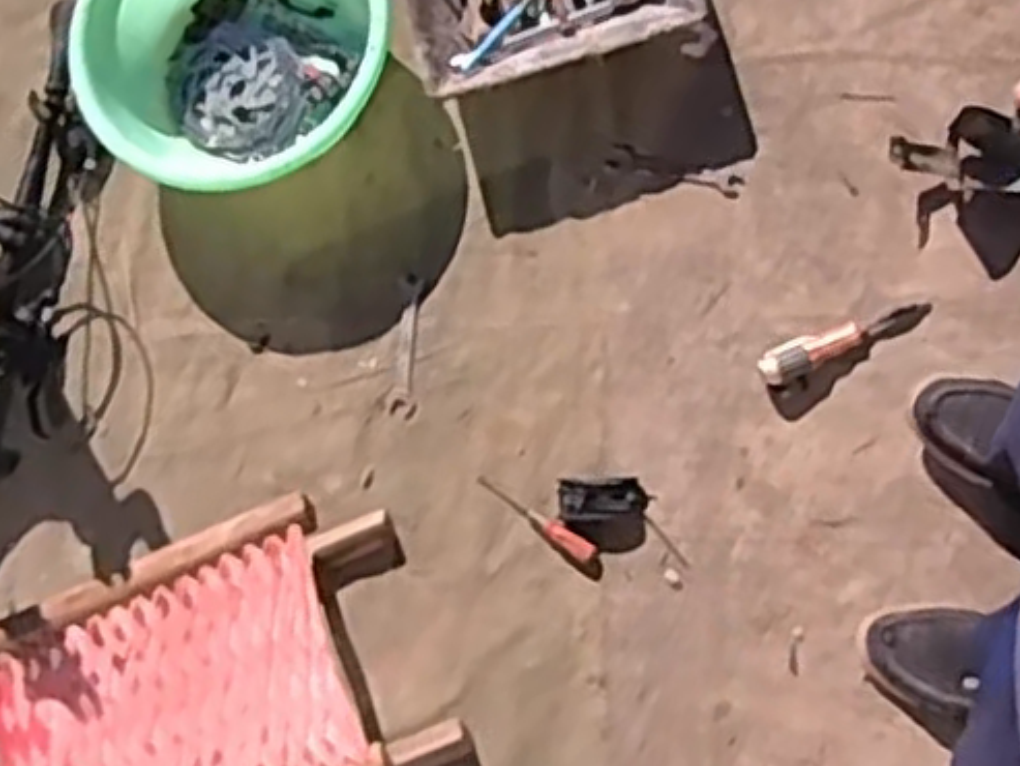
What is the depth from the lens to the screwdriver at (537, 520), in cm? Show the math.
Opposite edges: (476, 477), (597, 562)
Actual span across the line of sight ≈ 15.9 cm
Apparent span = √((597 - 476)² + (562 - 477)²) = 148 px
Focal length ≈ 1270 px
Distance from the camera = focal length × actual span / apparent span = 1270 × 15.9 / 148 = 136.4 cm
